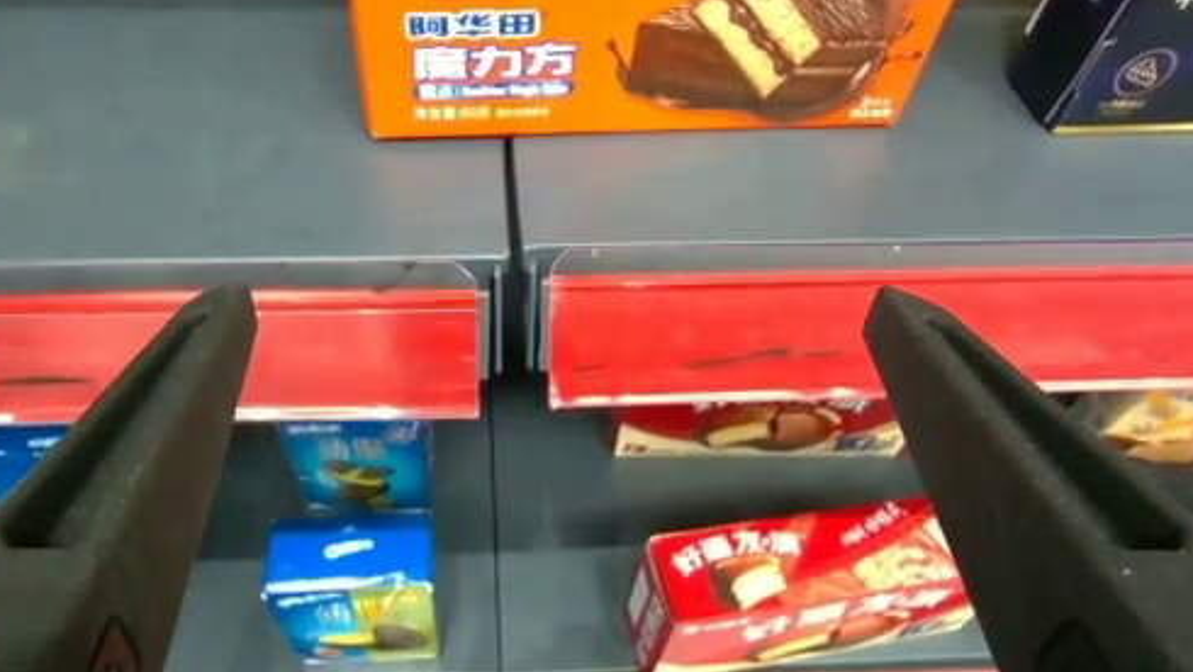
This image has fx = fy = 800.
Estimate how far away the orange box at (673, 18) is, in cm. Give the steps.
Real size ≈ 17.9 cm
Opposite edges: (354, 18), (945, 18)
Size in the image = 945 − 354 = 591 px
Depth = focal length × real size / size in the image = 800 × 17.9 / 591 = 24.2 cm
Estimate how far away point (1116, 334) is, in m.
0.242
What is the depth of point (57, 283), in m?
0.229
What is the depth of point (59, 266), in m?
0.227
